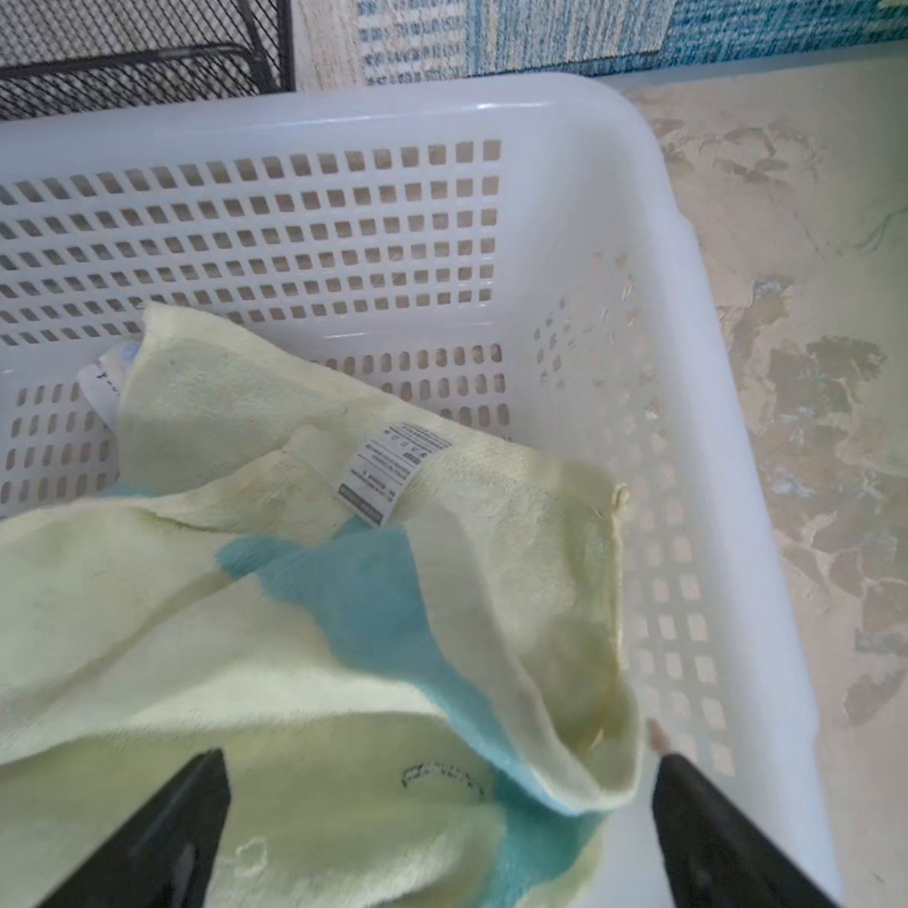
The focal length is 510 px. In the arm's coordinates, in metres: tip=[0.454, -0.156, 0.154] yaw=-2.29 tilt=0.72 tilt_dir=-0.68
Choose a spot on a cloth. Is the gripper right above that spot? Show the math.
Cloth: pixel (396, 670)
Spot straight below the gripper: (441, 695)
Offset right in the picture ≈ -0.011 m
Offset up in the picture ≈ 0.005 m
Picture right, in the arm's axes = (cos(yaw), sin(yaw)) = (cos(-2.29), sin(-2.29)) = (-0.659, -0.752)
Picture up, in the arm's axes = (-sin(yaw), cos(yaw)) = (0.752, -0.659)
Move = offset right × picture right + offset up × picture up = -0.011 × (-0.659, -0.752) + 0.005 × (0.752, -0.659) = (0.011, 0.005) m
Goal = tip + move = (0.454, -0.156) + (0.011, 0.005) = (0.465, -0.151) m
Length of the move = √(0.011² + 0.005²) = 0.012 m
Lined up (within 0.02 m)? 0.012 < 0.02, so yes
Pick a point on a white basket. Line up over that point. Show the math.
White basket: pixel (446, 234)
Spot straight below the gripper: (441, 695)
Offset right in the picture ≈ 0.002 m
Offset up in the picture ≈ 0.163 m
Picture right, in the arm's axes = (cos(yaw), sin(yaw)) = (cos(-2.29), sin(-2.29)) = (-0.659, -0.752)
Picture up, in the arm's axes = (-sin(yaw), cos(yaw)) = (0.752, -0.659)
Move = offset right × picture right + offset up × picture up = 0.002 × (-0.659, -0.752) + 0.163 × (0.752, -0.659) = (0.121, -0.109) m
Goal = tip + move = (0.454, -0.156) + (0.121, -0.109) = (0.575, -0.265) m
Length of the move = √(0.121² + (-0.109)²) = 0.163 m
Lined up already (within 0.02 m)? 0.163 ≥ 0.02, so no
